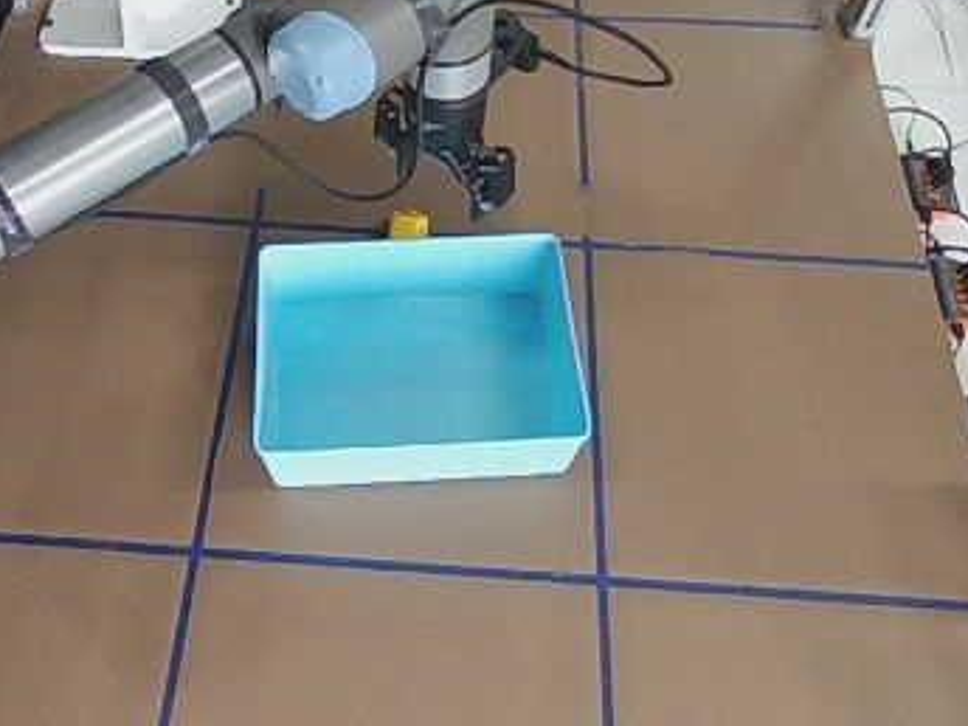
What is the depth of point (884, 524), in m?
1.039
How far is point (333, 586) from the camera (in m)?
1.004
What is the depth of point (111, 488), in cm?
106.1
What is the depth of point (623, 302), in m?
1.193
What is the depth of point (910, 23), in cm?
160.9
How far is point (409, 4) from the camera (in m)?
0.777
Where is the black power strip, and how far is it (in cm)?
(958, 277), 128.8 cm
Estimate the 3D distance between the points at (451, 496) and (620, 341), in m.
0.266
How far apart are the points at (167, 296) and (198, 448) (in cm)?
19.7
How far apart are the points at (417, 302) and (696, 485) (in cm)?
35.8
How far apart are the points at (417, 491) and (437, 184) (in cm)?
40.6
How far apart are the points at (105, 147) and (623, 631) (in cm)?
64.4
